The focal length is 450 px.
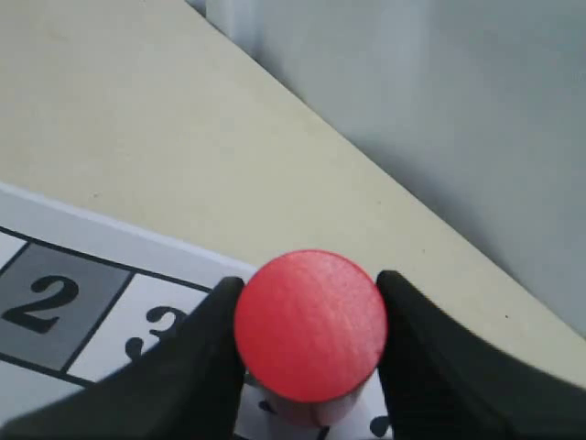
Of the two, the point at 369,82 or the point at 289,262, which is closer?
the point at 289,262

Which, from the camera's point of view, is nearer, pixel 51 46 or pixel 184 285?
pixel 184 285

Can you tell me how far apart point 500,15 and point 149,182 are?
178 millimetres

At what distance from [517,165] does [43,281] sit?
0.208m

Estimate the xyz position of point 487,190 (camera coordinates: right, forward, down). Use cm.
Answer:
(9.7, 22.5, -0.6)

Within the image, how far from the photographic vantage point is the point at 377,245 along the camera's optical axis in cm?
22.4

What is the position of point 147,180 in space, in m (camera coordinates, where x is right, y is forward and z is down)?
(-0.073, 0.230, -0.011)

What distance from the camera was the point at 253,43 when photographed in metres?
0.368

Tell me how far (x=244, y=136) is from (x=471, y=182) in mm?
131

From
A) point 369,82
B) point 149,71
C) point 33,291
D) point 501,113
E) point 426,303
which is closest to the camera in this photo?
point 426,303

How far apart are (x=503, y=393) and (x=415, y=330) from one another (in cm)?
2.4

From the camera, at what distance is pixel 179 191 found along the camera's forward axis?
0.748 feet

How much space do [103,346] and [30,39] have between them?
0.824ft

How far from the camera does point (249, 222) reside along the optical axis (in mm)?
220

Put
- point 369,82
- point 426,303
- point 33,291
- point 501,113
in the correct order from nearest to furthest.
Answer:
point 426,303
point 33,291
point 501,113
point 369,82

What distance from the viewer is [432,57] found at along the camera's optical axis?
22.7cm

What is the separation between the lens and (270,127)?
28.6cm

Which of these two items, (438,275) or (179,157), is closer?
(438,275)

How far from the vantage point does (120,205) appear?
0.701ft

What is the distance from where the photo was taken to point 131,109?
27.4 cm

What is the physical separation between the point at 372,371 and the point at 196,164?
17.8cm

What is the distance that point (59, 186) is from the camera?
216 mm

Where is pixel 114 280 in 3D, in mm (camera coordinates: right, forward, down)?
(-71, 183, 32)
